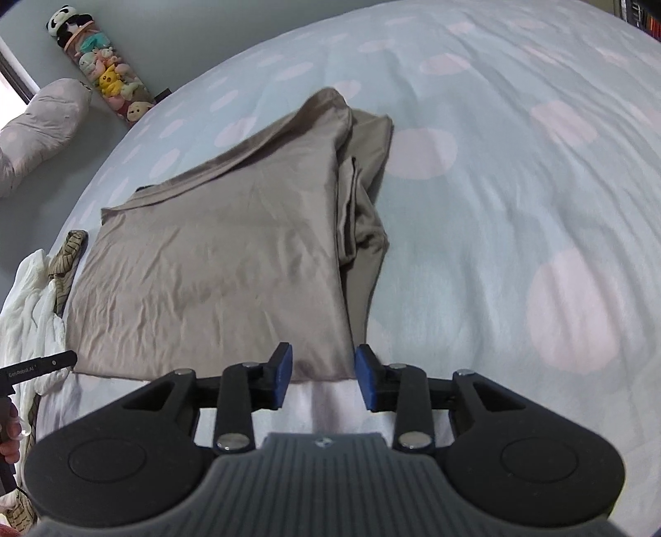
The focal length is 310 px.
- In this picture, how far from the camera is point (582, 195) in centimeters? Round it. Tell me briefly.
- The depth is 15 centimeters.
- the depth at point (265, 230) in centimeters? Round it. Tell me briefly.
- The camera is 23 centimeters from point (265, 230).
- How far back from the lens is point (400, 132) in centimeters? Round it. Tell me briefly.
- Roughly 25 centimeters.
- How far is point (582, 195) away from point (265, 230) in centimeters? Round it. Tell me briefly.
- My estimate is 24 centimeters.
